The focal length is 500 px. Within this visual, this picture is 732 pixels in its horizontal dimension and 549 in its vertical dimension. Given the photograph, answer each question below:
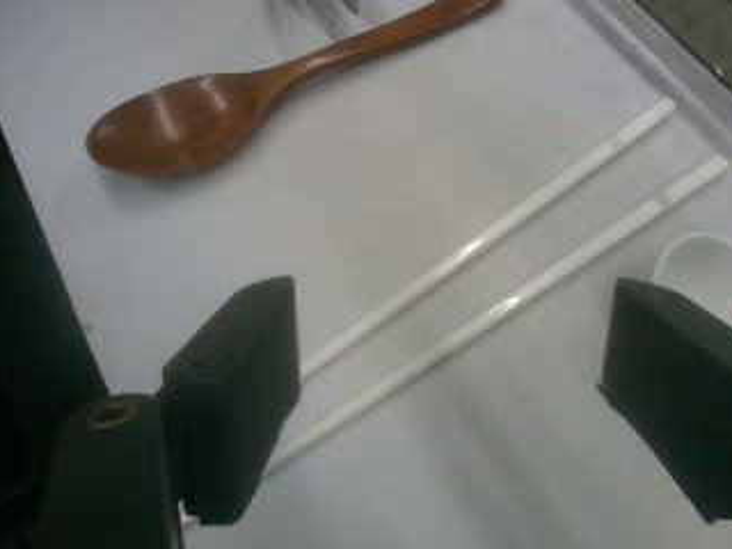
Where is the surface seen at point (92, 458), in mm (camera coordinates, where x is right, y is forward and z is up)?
(-32, 60, -21)

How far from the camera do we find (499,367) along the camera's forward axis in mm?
167

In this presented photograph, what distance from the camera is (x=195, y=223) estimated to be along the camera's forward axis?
0.643ft

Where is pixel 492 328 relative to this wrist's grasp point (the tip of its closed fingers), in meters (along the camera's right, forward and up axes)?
(0.027, 0.060, -0.012)

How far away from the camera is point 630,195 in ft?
0.599

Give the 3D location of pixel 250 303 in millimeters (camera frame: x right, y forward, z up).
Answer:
(-20, 91, -5)

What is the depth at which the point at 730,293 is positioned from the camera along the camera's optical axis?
152 millimetres

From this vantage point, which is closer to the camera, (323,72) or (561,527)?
(561,527)

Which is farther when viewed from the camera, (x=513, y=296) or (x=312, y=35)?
(x=312, y=35)

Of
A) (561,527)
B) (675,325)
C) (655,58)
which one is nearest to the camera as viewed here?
(675,325)

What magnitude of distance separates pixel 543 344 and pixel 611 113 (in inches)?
4.01

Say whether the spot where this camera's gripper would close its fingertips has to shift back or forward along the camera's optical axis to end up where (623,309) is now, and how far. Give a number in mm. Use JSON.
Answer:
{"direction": "back", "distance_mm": 25}

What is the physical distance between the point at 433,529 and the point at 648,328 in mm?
106

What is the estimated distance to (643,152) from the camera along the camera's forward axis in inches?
7.40

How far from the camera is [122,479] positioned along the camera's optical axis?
0.057 metres

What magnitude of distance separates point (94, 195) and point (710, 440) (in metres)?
0.214

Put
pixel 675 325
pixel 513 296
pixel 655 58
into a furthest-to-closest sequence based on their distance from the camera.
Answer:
pixel 655 58
pixel 513 296
pixel 675 325

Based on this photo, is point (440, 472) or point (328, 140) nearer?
point (440, 472)

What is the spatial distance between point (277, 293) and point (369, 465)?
9.1cm

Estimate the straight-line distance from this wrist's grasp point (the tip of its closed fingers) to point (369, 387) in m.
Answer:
0.068

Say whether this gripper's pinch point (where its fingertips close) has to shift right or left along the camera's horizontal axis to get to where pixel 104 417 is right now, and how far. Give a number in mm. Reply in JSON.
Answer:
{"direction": "left", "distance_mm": 52}

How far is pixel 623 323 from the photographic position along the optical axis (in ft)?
0.282

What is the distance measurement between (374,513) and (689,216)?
15.6 cm

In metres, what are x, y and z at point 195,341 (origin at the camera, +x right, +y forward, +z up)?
(-0.026, 0.079, -0.010)

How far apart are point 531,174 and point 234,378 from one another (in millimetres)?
155

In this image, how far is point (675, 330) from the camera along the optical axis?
0.240 feet

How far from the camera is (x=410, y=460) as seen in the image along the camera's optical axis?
16.0 cm
